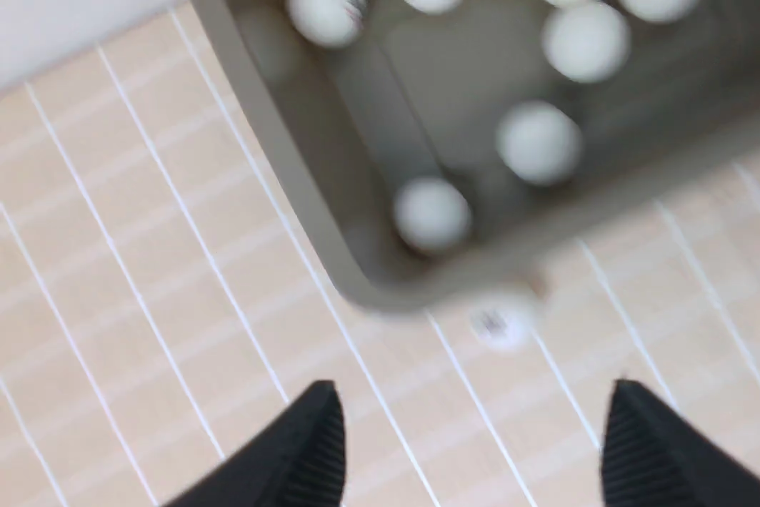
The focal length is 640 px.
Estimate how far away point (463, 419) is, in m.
0.366
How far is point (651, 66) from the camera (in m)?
0.363
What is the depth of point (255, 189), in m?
0.376
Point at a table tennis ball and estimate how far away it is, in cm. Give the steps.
Pixel: (586, 29)
Edges: (545, 52), (629, 31)
Apparent span = √((629 - 545)² + (52 - 31)²) = 87 px
Actual span ≈ 4.5 cm
Distance from the camera = focal length · actual span / apparent span = 640 · 4.5 / 87 = 33.1 cm
